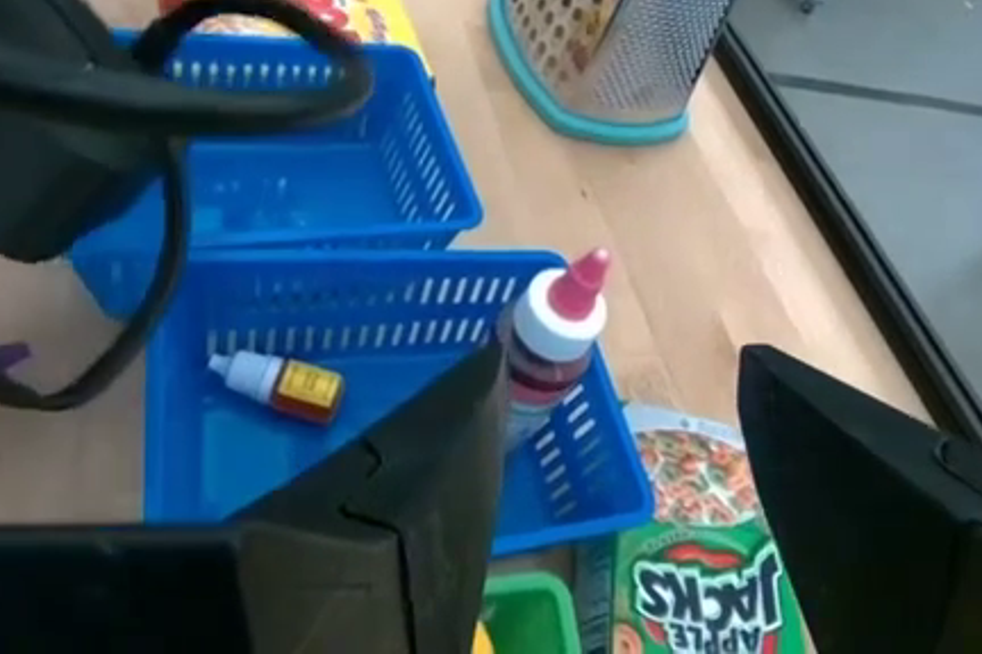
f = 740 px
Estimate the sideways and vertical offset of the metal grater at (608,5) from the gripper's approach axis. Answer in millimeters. Move the gripper 20 mm right and 39 mm up.
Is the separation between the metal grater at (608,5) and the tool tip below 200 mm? no
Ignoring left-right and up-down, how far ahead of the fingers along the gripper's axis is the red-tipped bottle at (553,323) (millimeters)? That'd be 105 mm.
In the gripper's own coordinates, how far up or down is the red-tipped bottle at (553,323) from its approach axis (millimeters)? Go 44 mm down.
